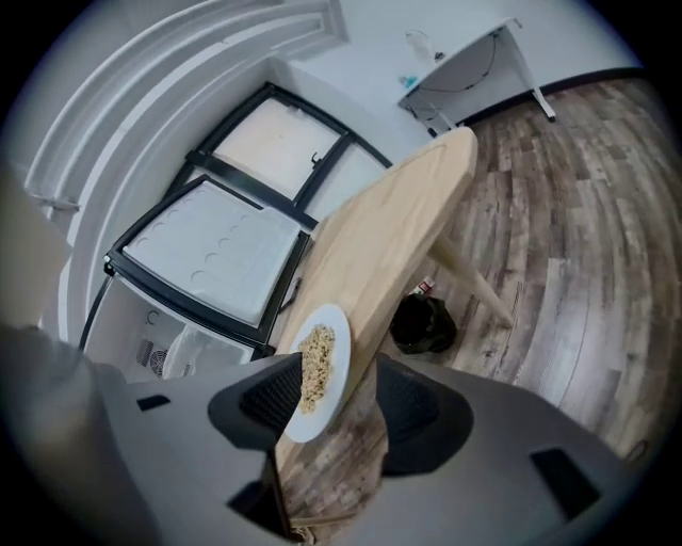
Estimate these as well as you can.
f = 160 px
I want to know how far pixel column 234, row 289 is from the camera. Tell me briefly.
The scene depth at pixel column 234, row 289 is 34.3 cm.
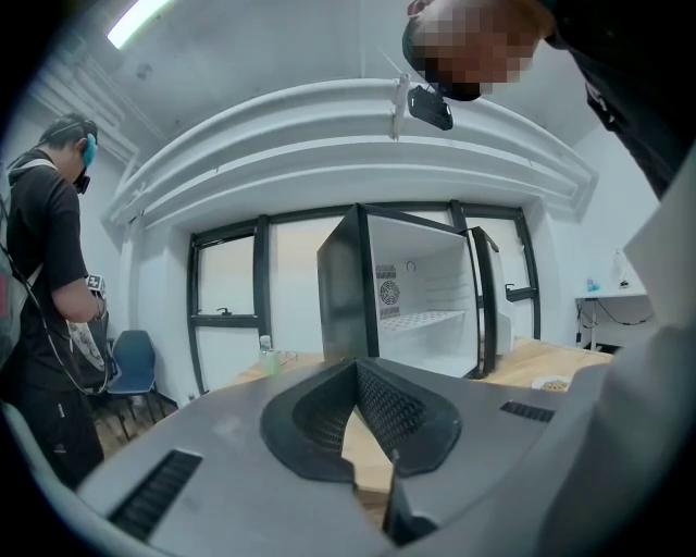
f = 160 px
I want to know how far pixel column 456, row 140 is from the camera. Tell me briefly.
The scene depth at pixel column 456, row 140 is 77.6 cm.
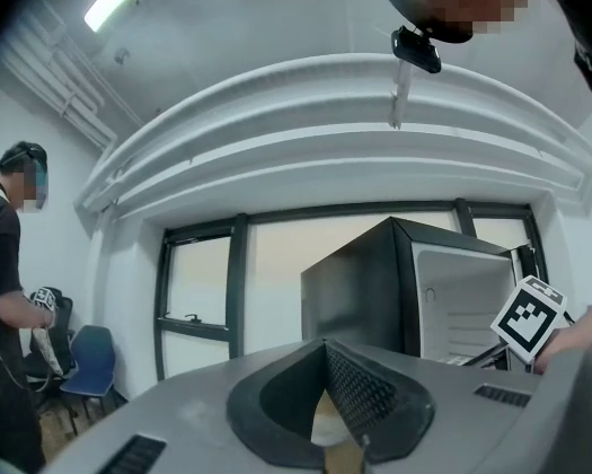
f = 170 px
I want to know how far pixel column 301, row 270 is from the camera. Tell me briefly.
The scene depth at pixel column 301, row 270 is 112.5 cm.
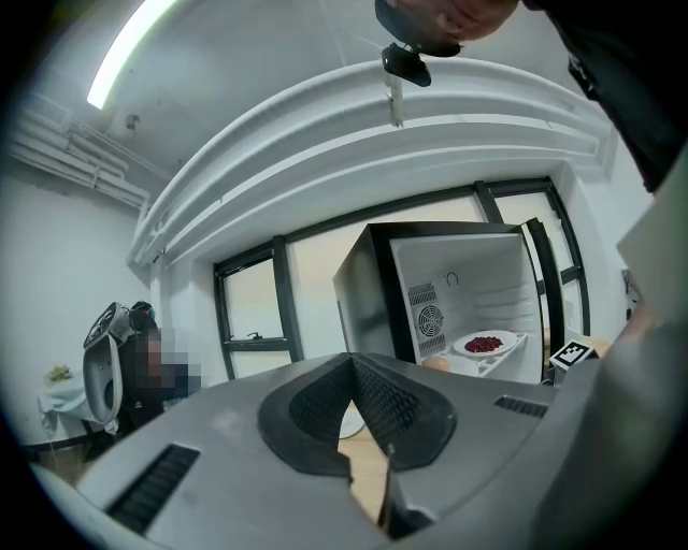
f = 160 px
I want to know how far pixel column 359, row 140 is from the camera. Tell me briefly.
The scene depth at pixel column 359, row 140 is 78.6 cm.
